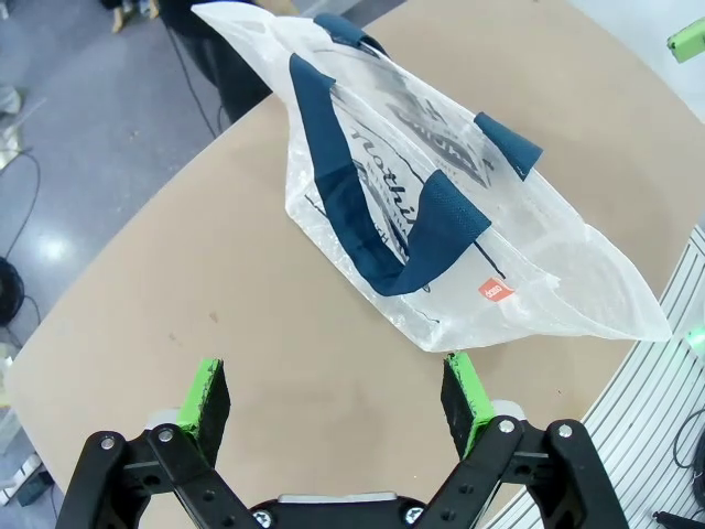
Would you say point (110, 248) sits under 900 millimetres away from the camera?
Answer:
yes
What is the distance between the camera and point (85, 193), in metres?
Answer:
Close to 1.455 metres.
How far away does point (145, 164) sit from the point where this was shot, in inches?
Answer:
The depth is 58.1 inches.
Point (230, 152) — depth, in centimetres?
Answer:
Roughly 52.3 centimetres.
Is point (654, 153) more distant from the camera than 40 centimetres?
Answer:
yes
